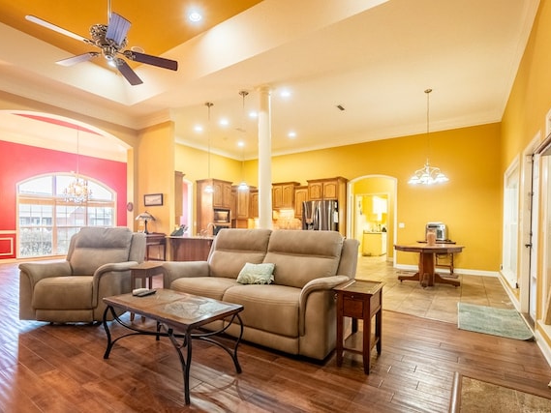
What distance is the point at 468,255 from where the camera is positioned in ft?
21.7

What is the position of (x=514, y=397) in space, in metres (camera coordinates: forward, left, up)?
(2.06, -1.66, -1.32)

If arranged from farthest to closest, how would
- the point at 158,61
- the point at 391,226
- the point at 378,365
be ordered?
1. the point at 391,226
2. the point at 158,61
3. the point at 378,365

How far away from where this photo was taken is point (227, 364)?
2.45m

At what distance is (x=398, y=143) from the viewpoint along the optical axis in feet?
24.5

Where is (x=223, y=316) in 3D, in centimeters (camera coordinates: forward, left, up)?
(212, 38, -80)

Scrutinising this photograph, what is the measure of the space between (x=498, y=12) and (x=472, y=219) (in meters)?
4.54

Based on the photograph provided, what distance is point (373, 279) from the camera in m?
6.07

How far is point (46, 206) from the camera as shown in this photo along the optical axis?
349 inches

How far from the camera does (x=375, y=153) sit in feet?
25.7

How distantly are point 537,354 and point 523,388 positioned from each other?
2.64ft

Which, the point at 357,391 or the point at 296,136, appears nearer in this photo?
the point at 357,391

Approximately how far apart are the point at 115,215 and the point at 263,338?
9700 millimetres

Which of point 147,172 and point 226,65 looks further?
point 147,172

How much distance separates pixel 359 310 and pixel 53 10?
524cm

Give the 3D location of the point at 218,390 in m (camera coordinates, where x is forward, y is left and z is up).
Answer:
(2.07, 0.41, -1.31)

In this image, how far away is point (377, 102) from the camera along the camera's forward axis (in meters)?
5.81

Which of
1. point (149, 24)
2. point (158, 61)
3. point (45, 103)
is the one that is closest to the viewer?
point (158, 61)

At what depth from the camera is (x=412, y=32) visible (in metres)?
3.52

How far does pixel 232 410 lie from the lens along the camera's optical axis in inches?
72.8

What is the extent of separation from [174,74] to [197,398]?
481cm

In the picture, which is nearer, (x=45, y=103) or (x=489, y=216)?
(x=45, y=103)

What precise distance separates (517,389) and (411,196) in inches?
221
